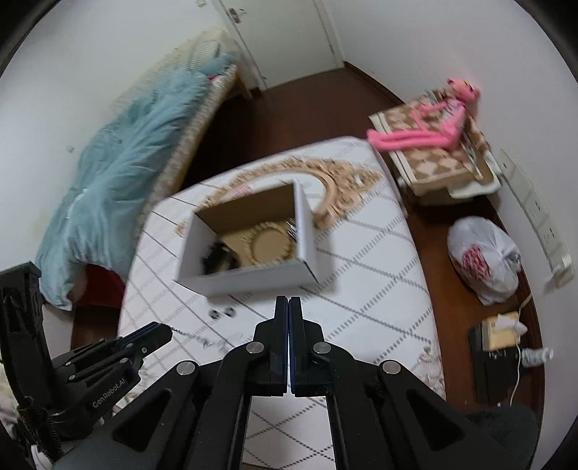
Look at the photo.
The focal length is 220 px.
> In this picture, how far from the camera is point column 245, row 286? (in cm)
28.3 cm.
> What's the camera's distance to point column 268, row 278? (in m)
0.260 m.
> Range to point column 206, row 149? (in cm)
160.3 cm.
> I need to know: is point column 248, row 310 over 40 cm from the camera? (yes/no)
No.
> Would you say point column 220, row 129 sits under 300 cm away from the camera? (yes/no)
Yes.
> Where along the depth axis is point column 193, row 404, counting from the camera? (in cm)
5.3 cm.
